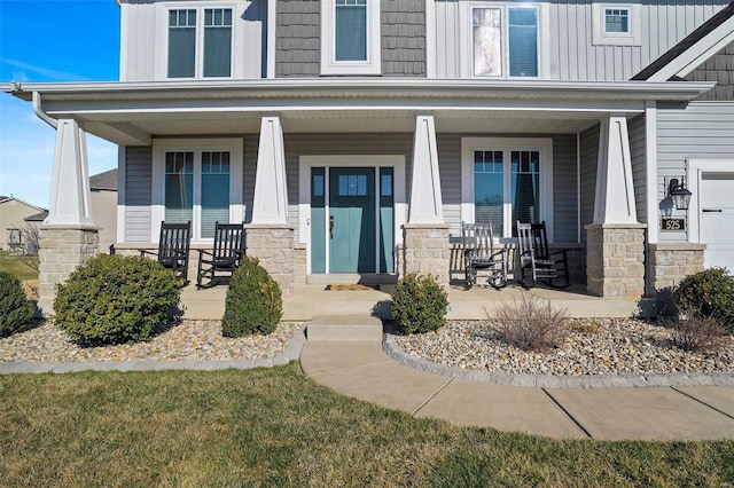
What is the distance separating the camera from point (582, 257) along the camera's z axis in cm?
702

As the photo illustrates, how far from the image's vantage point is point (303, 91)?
5.34 m

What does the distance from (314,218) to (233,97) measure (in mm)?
2530

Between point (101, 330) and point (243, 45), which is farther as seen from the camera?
point (243, 45)

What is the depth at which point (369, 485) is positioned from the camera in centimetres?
186

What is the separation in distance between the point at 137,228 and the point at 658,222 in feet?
28.0

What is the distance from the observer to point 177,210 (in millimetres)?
7254

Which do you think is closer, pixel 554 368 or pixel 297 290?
pixel 554 368

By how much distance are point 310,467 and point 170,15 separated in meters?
8.12

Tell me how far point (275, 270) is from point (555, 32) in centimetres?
645

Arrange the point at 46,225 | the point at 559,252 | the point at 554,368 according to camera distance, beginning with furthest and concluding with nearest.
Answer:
the point at 559,252 > the point at 46,225 > the point at 554,368

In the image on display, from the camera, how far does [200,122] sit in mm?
6250

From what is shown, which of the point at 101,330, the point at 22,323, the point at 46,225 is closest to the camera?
the point at 101,330

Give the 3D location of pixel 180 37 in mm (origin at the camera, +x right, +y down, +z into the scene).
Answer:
(-3412, -3790, 7141)

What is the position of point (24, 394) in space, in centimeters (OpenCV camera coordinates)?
(-258, 114, 294)

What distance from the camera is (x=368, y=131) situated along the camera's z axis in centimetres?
696

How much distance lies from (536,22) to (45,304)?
29.5 feet

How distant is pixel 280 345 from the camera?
13.6 ft

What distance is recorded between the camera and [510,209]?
7.12 meters

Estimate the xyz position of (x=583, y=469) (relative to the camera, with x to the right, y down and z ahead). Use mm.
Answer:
(1076, 1121, 1940)

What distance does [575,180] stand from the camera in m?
7.11

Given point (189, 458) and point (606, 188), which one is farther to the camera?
point (606, 188)

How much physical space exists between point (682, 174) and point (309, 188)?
229 inches
